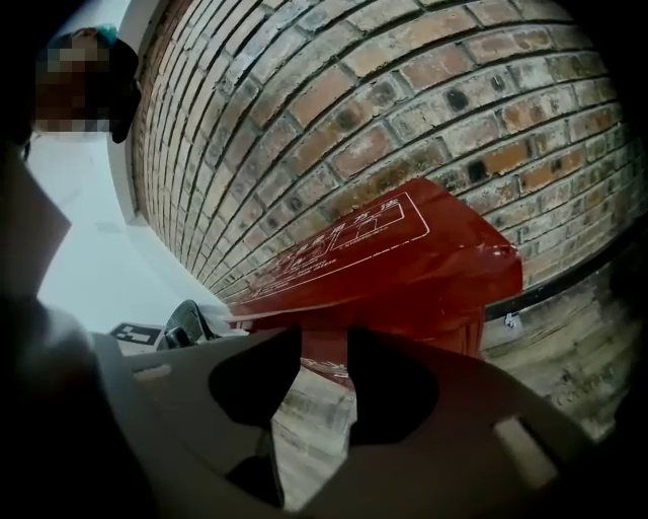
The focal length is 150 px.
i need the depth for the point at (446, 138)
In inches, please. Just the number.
6.4

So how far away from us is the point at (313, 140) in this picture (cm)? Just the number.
23.0

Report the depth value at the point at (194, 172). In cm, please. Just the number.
34.7

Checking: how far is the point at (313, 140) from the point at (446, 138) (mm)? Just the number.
218

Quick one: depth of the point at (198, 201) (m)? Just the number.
0.418

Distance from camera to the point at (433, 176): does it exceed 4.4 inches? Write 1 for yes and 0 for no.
1

